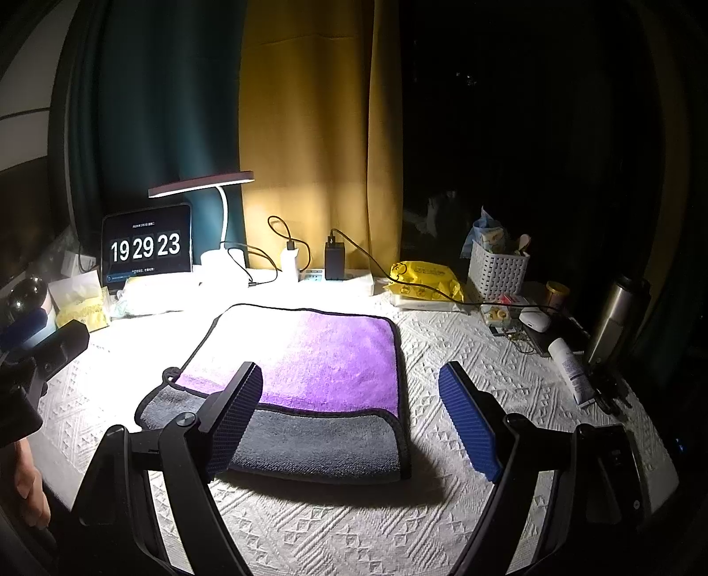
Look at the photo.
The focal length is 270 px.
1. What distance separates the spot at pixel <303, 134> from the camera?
From the lens, the spot at pixel <303, 134> is about 17.0 inches away.
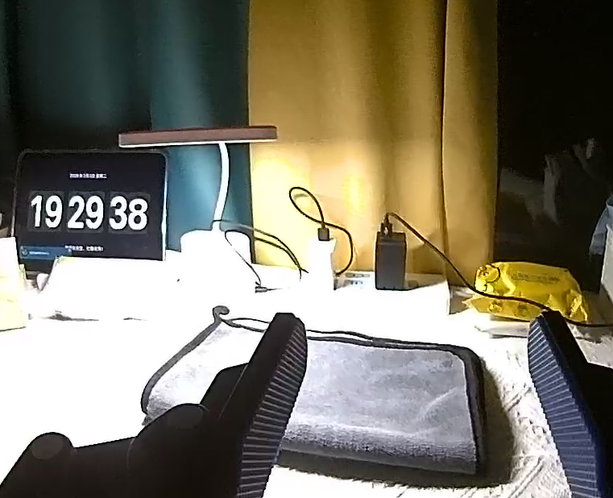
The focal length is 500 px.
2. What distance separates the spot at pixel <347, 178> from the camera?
From the lens, the spot at pixel <347, 178> is about 25.3 inches away.
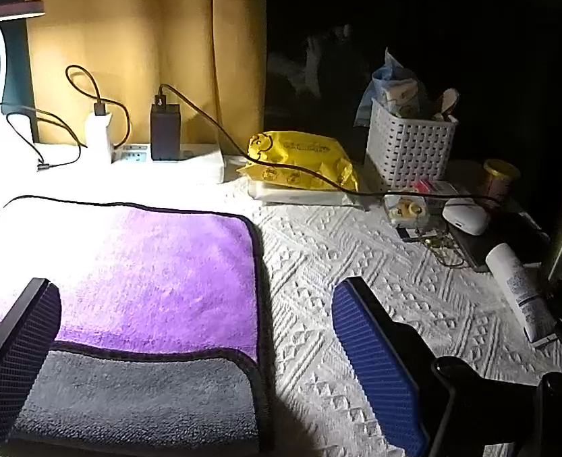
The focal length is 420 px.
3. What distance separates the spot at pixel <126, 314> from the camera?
From the lens, the spot at pixel <126, 314> is about 12.8 inches away.
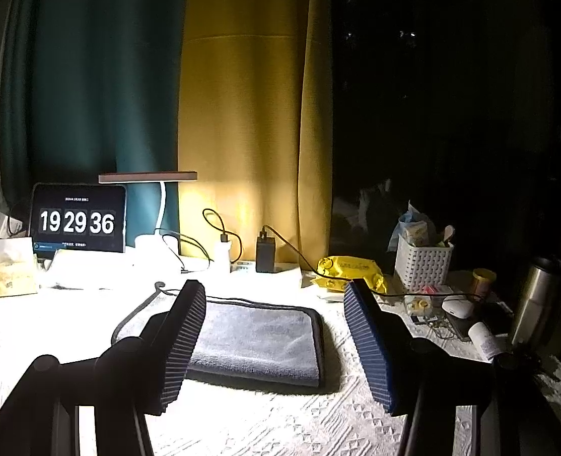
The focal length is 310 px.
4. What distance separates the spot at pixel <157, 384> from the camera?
From the lens, the spot at pixel <157, 384> is about 2.7 inches away.
